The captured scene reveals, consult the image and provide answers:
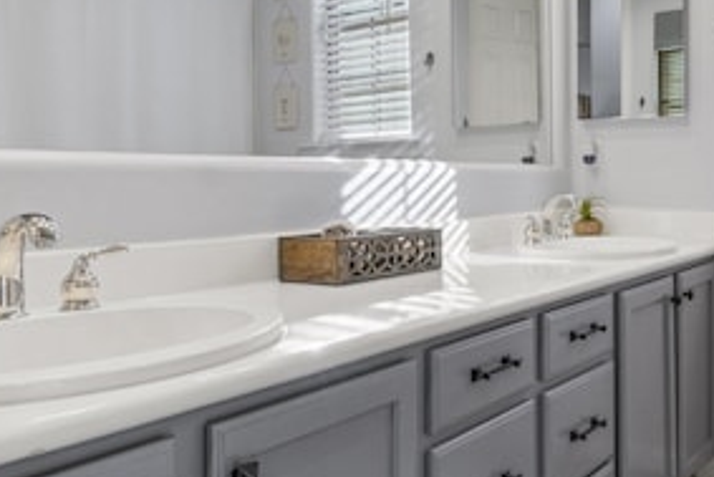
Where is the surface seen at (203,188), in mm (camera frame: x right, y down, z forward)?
(-290, -102, 1579)

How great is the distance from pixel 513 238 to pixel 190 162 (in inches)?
47.0

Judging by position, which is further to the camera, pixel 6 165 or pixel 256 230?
pixel 256 230

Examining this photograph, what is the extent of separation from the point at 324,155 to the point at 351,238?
0.29 metres

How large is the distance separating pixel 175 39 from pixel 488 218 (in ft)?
3.74

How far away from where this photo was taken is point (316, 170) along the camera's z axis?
1800 mm

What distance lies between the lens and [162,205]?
152 cm

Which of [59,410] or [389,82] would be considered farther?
[389,82]

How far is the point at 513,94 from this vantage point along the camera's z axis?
2456 mm

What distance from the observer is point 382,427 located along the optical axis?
3.76 ft

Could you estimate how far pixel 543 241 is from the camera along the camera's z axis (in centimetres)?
242

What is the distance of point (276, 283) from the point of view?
1.65 metres

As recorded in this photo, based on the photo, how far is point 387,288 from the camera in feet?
5.13

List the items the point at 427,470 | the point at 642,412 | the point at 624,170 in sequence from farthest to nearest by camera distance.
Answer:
the point at 624,170 → the point at 642,412 → the point at 427,470

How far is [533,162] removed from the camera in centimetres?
255

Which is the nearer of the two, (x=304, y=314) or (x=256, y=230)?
(x=304, y=314)

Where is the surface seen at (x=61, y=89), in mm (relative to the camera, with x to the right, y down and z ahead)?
(-479, -252, 1372)

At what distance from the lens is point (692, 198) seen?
237 centimetres

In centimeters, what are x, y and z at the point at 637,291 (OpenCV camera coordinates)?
(69, 13, 183)

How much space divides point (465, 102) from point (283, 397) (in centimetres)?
147

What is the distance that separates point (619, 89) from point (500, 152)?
506 millimetres

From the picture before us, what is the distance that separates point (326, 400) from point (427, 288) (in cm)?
55

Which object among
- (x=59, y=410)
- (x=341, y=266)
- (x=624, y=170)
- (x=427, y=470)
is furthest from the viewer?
(x=624, y=170)
